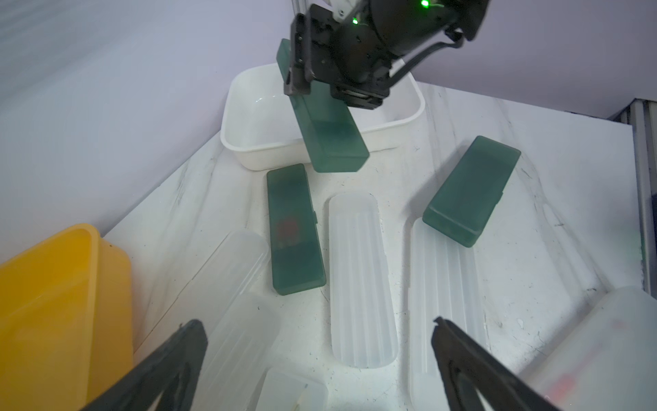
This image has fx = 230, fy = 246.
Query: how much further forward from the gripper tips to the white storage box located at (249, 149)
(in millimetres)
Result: 319 millimetres
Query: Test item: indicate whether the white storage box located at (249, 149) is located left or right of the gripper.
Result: Left
